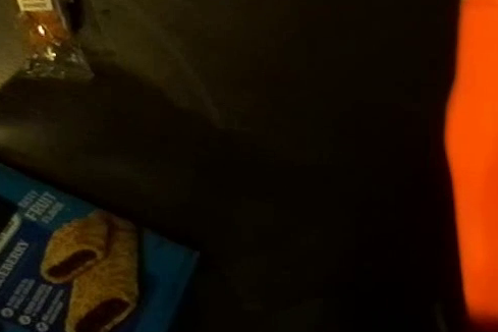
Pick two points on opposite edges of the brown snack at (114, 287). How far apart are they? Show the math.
Physical size ≈ 4.1 cm
Edge pixels: (83, 272), (137, 299)
Size in the image = √((137 - 83)² + (299 - 272)²) = 60 px
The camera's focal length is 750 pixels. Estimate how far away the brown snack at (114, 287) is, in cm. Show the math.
Distance = focal length · physical size / size in the image = 750 · 4.1 / 60 = 51.2 cm
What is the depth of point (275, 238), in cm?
58.3
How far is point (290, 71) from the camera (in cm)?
50.6
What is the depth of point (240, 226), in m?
0.578
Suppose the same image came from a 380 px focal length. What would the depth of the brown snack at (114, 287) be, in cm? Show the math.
Distance = focal length · physical size / size in the image = 380 · 4.1 / 60 = 26.0 cm
